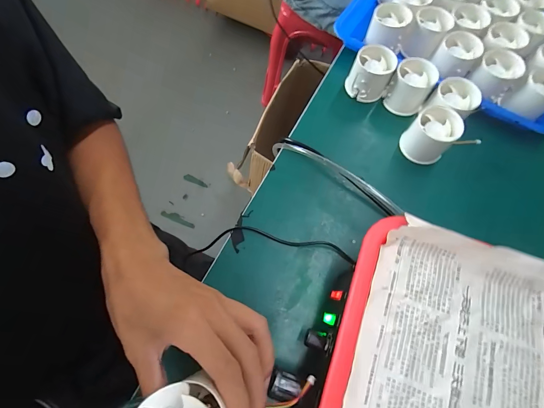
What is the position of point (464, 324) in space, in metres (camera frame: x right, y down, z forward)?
(0.152, 0.095, 0.226)

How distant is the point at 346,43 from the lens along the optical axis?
1.422 feet

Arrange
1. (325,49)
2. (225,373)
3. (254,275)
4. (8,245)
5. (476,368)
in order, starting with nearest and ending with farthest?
(225,373) < (476,368) < (254,275) < (8,245) < (325,49)

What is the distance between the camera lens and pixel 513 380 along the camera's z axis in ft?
0.695

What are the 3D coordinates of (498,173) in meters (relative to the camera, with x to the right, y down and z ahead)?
(0.317, -0.042, 0.401)

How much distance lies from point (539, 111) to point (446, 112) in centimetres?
14.0

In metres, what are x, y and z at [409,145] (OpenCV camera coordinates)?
(0.177, -0.075, 0.368)

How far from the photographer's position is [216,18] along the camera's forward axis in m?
1.476

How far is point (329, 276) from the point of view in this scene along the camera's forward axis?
1.052ft

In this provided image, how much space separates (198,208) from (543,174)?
97.6 centimetres

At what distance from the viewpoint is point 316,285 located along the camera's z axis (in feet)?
1.041

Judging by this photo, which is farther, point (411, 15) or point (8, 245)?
point (411, 15)

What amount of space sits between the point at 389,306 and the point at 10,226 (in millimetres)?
446

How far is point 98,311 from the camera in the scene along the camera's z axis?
0.383m

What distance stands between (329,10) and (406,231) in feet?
2.603

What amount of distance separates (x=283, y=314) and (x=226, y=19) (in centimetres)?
157.0

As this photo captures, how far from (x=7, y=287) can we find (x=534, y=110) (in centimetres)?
71.1

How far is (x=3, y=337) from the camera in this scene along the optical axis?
1.103ft

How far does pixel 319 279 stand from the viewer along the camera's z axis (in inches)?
12.60

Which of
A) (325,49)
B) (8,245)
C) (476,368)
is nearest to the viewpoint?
(476,368)

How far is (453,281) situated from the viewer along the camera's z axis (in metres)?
0.239

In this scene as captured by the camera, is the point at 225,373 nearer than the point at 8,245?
Yes

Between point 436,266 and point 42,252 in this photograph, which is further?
point 42,252
